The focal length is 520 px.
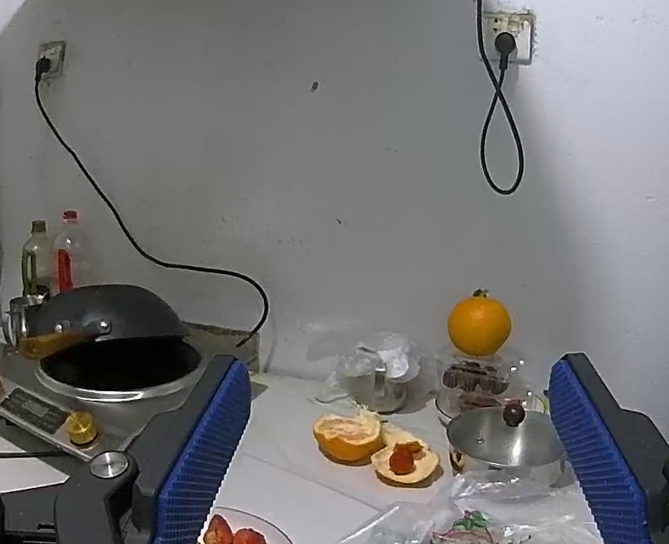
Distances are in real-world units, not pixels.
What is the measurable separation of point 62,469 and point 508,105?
2.879 feet

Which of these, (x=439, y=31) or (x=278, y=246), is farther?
(x=278, y=246)

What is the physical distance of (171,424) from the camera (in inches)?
3.94

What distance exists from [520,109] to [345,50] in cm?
32.4

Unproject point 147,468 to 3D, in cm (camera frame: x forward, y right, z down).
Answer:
(8.6, -3.5, 3.6)

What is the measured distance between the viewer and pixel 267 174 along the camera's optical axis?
93.5 centimetres

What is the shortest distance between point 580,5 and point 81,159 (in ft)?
3.455

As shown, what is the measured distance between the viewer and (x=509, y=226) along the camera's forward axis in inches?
33.12

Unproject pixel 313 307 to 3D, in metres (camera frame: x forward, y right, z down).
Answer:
(0.956, -0.038, 0.065)

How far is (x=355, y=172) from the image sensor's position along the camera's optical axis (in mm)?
894

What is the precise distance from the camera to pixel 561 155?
0.798 metres

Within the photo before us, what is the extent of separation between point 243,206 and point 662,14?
2.782ft

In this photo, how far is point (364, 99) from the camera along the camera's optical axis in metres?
0.867

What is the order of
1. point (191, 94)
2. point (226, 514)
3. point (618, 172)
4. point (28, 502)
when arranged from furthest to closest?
point (191, 94)
point (618, 172)
point (226, 514)
point (28, 502)

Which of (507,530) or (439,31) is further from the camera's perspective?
(439,31)

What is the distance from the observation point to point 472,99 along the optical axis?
820 mm

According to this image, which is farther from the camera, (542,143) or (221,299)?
(221,299)

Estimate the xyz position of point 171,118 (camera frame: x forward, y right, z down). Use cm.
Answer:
(96.9, -33.0, -29.5)

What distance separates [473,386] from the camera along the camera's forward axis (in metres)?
0.761

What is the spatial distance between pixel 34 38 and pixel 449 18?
986 mm

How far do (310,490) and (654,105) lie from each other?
81.0cm

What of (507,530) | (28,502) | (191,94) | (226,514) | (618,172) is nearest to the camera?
(28,502)

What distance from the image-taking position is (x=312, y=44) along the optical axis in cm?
87.4
